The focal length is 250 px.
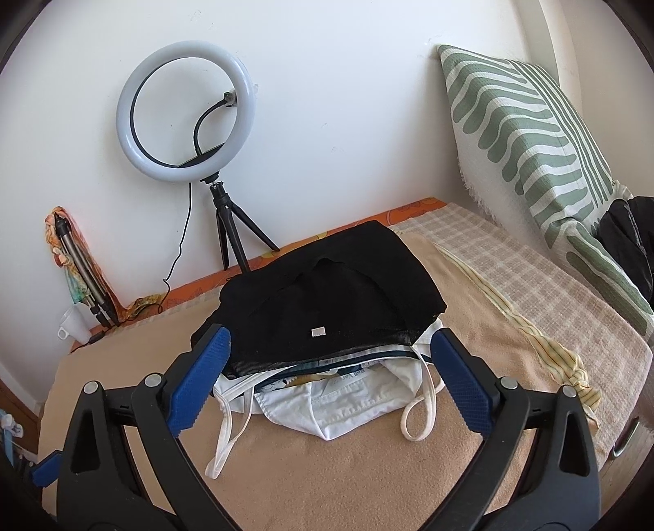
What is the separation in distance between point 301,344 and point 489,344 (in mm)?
224

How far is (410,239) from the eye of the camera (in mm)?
445

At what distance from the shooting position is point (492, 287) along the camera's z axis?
0.31 meters

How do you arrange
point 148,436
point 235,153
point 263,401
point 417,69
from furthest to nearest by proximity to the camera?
1. point 417,69
2. point 235,153
3. point 263,401
4. point 148,436

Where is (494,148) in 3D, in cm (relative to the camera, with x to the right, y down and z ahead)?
(36.5, -23.6, 42.2)

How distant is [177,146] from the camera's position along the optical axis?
38.7 cm

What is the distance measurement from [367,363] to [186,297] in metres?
0.43

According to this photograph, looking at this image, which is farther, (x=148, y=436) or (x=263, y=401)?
(x=263, y=401)

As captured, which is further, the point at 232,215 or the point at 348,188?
the point at 348,188

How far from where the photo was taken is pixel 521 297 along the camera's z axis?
11.22 inches

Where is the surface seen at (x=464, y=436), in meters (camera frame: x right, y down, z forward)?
(0.134, 0.175, 0.170)

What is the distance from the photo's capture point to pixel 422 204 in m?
0.59

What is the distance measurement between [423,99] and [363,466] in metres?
0.68

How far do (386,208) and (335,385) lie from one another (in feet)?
1.50

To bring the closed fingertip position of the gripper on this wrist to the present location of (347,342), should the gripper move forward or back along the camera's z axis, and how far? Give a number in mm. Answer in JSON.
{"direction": "forward", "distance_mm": 106}

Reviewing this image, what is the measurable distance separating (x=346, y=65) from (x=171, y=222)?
48.9 cm

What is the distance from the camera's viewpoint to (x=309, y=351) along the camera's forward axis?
0.23 meters

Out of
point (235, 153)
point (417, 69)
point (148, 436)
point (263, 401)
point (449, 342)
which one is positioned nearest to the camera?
point (148, 436)

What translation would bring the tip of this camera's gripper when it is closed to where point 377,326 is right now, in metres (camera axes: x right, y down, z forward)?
(0.049, 0.031, 0.108)

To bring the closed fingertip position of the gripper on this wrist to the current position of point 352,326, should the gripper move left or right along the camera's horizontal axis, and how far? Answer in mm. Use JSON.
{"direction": "right", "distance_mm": 24}

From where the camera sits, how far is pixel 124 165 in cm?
35.9

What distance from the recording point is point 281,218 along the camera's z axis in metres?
0.53

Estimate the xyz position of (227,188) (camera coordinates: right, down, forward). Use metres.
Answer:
(-0.198, -0.137, 0.464)

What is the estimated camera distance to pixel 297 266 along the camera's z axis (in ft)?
1.07

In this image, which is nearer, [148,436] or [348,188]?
[148,436]

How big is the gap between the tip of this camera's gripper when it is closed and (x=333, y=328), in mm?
121

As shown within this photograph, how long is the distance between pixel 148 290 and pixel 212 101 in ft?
1.50
